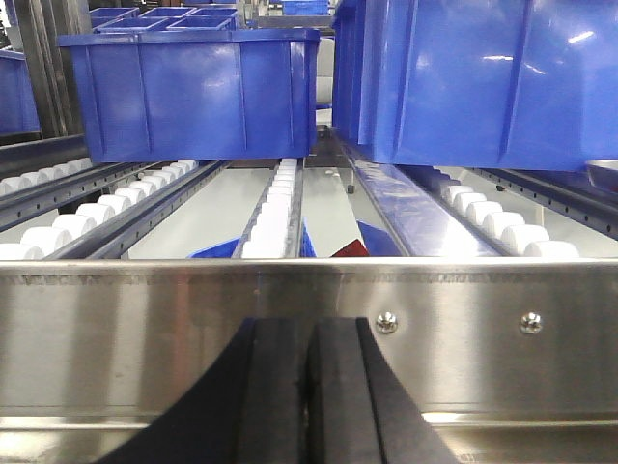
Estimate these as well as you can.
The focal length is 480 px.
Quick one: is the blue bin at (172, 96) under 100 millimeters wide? no
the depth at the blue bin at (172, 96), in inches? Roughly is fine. 26 inches
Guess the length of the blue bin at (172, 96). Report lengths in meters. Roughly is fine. 0.32 meters
